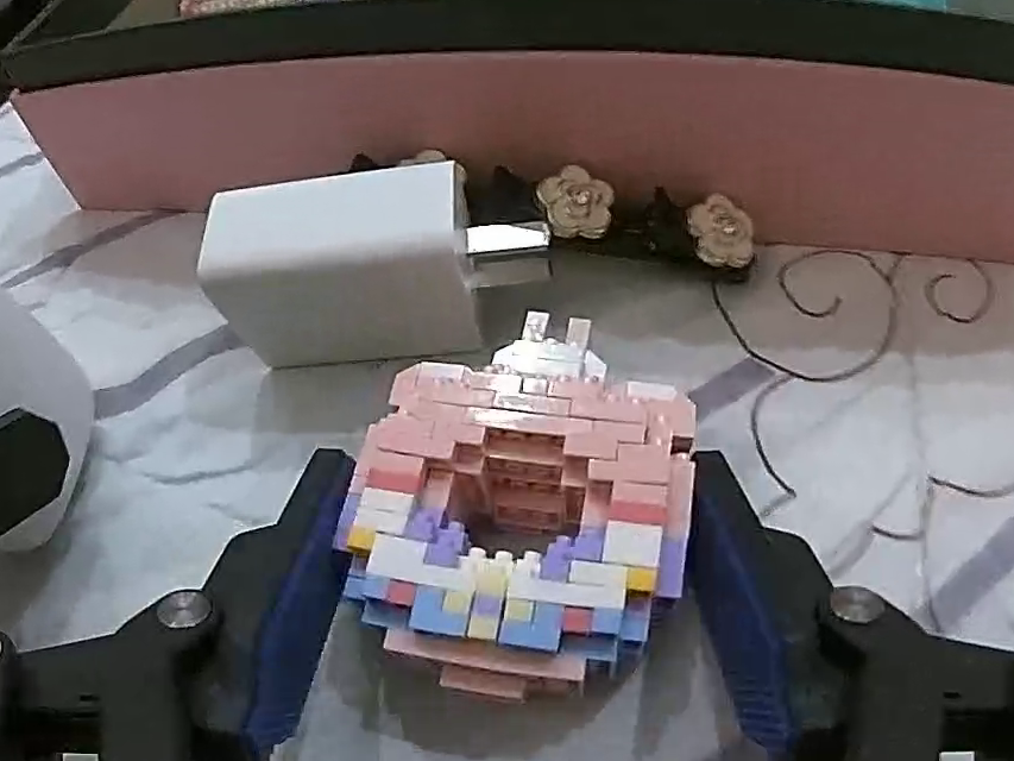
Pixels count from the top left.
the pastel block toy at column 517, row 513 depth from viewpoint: 11.1 cm
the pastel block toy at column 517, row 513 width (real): 4.8 cm
